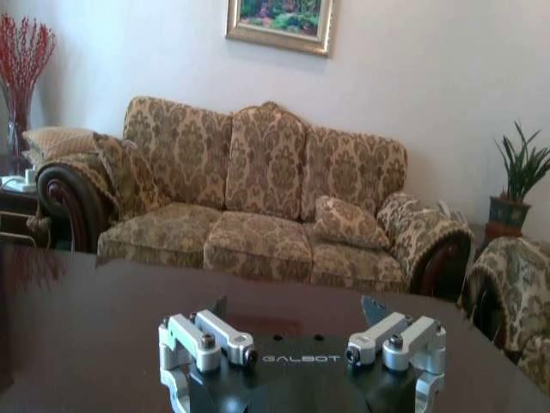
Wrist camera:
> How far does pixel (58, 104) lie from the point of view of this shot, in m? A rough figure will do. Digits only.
2.16
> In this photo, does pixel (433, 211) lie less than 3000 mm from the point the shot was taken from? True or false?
true
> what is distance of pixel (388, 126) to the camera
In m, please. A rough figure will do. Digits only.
2.24
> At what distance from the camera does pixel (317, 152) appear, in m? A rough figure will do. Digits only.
1.98
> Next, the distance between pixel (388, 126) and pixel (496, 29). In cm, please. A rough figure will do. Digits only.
98
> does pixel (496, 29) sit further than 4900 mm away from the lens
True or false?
false
